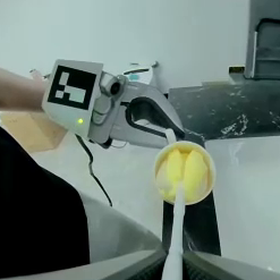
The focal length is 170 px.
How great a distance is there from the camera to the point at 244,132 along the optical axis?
1.196 feet

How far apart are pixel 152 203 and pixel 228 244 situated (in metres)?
0.925

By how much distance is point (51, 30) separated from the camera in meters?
1.907

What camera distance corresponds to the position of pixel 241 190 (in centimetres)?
33.0

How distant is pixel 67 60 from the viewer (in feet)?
0.719

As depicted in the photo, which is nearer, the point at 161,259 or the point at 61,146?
the point at 161,259

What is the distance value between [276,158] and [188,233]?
323mm

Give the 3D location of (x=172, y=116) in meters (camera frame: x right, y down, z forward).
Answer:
(0.048, -0.036, 0.249)

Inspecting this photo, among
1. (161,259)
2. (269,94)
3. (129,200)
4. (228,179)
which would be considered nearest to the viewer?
(161,259)

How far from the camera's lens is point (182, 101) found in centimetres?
52.5

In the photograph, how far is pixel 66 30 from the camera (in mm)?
1892

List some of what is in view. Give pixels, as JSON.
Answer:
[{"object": "brush", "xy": [174, 253]}]

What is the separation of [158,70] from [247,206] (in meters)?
1.996

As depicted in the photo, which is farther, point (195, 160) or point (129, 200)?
point (129, 200)

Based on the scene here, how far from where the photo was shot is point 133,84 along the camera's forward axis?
0.260m

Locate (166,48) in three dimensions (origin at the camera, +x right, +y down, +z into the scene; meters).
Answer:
(0.262, -1.060, 1.869)

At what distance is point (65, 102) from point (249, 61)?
6.902 ft

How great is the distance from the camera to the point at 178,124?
9.72 inches
